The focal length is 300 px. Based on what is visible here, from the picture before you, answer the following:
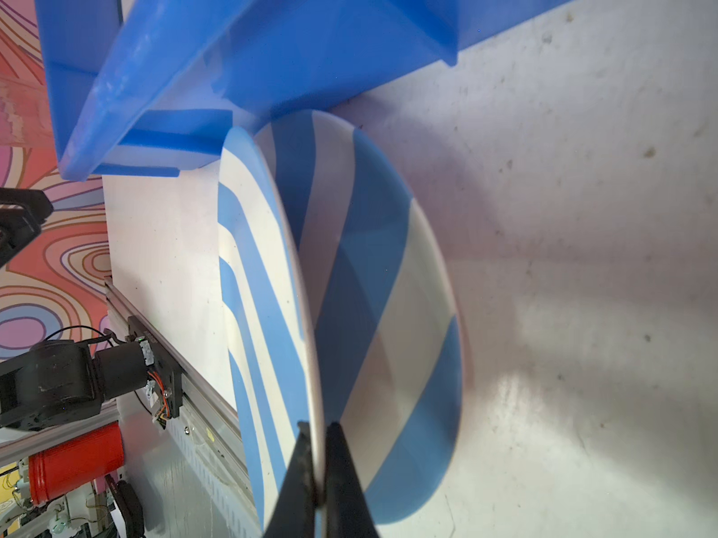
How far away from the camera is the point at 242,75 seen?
0.101m

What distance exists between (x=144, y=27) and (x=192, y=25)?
1.4cm

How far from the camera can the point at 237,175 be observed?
0.117m

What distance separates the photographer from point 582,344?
0.349ft

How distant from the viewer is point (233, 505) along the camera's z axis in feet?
0.948

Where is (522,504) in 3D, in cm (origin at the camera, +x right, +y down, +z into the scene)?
(6.2, 8.5, 12.5)

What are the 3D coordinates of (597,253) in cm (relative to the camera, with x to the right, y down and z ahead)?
(7.1, -0.5, 10.0)

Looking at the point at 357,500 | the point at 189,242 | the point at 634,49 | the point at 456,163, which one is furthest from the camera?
the point at 189,242

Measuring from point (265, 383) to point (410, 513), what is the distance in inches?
3.69

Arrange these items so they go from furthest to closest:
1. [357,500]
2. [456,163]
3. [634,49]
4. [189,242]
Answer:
[189,242]
[456,163]
[634,49]
[357,500]

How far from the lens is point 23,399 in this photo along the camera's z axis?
0.280m

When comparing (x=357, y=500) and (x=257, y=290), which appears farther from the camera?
(x=257, y=290)

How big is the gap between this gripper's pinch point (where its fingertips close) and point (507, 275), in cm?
8.4

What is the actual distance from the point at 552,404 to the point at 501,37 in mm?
118

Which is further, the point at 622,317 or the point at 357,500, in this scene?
the point at 622,317

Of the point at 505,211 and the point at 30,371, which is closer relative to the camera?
the point at 505,211

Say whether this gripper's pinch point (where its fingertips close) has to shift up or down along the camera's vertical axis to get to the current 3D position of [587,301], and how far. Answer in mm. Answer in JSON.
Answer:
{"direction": "up", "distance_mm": 41}

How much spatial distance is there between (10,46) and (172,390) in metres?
0.604

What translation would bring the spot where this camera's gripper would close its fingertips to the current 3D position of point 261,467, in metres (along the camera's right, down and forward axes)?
(-0.039, 0.047, 0.059)

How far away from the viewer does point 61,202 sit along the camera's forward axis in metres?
0.511

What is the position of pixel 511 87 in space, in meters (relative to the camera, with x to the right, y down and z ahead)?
(0.049, -0.056, 0.106)

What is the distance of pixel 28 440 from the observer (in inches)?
20.71

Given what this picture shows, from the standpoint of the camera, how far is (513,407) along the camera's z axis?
122mm

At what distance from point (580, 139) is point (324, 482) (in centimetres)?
11.5

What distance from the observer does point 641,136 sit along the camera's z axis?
0.091 metres

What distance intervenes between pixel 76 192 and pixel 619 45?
76.4cm

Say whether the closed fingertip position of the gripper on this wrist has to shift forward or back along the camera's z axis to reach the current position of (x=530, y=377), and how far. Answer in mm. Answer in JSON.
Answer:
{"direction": "forward", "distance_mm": 24}
